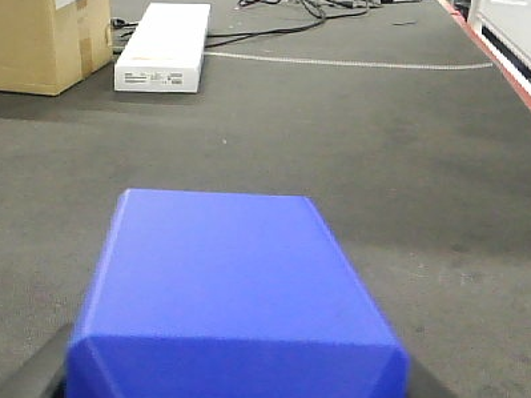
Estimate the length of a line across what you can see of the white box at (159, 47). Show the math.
Actual span ≈ 13.7 cm
Edge pixels: (126, 46), (203, 49)
Span in the image = sqrt((203 - 126)^2 + (49 - 46)^2) = 77 px
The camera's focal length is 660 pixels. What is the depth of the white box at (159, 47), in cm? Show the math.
Distance from the camera = focal length * actual span / span in the image = 660 * 13.7 / 77 = 117.4 cm
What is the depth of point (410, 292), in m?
0.58
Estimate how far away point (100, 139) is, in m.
0.90
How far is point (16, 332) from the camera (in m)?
0.52
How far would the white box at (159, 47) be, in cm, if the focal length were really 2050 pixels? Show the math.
Distance from the camera = focal length * actual span / span in the image = 2050 * 13.7 / 77 = 364.7 cm
